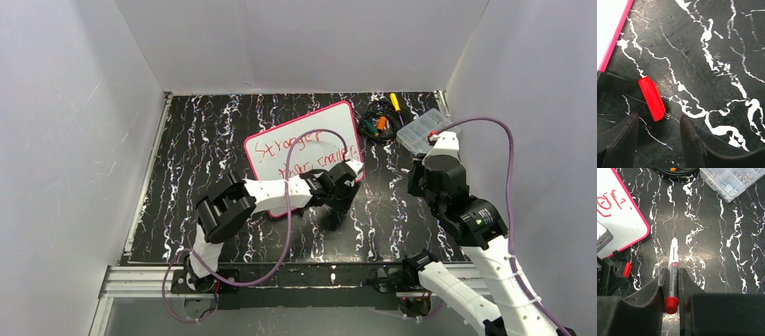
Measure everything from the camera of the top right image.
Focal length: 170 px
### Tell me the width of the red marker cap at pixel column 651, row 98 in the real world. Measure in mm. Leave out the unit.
14

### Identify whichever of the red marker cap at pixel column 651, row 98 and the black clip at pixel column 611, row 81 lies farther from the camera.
red marker cap

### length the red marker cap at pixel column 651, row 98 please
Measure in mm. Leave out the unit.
42

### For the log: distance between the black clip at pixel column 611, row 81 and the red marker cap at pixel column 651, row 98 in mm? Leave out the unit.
44

